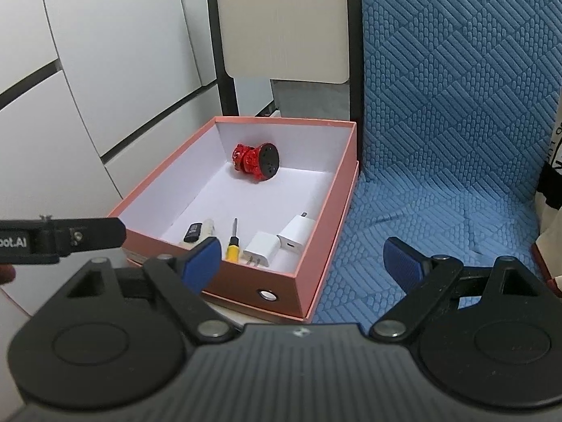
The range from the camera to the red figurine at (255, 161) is 23.1 inches.
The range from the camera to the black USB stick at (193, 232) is 18.1 inches.
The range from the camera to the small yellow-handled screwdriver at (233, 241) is 18.4 inches.
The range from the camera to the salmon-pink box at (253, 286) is 12.3 inches.
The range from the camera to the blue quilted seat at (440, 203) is 19.8 inches.
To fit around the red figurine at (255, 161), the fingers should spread 2.7 inches.
